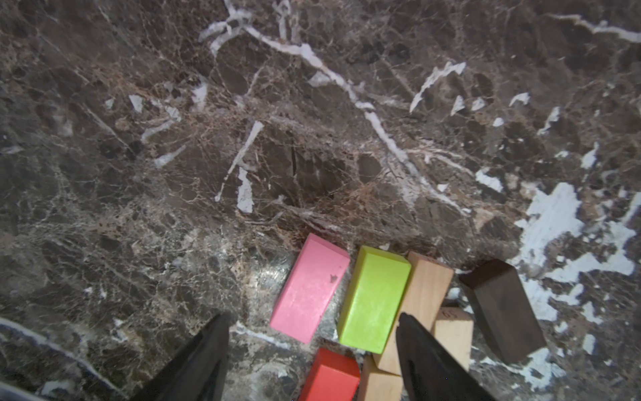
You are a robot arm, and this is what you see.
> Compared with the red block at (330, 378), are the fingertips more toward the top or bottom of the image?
top
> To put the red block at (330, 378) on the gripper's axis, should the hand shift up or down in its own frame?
down
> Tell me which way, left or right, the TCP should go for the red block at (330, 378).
right
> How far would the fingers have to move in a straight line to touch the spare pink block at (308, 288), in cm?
4 cm
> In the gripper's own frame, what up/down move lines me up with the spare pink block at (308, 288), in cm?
down by 2 cm
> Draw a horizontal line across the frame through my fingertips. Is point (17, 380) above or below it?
below
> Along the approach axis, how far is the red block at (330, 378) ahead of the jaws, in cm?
2 cm
